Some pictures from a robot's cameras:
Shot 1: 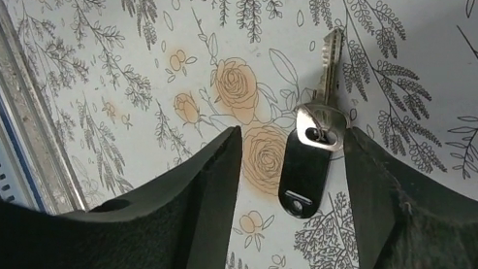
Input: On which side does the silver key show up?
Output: right
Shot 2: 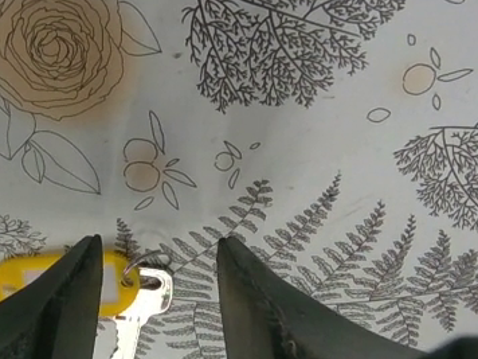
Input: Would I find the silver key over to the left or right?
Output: left
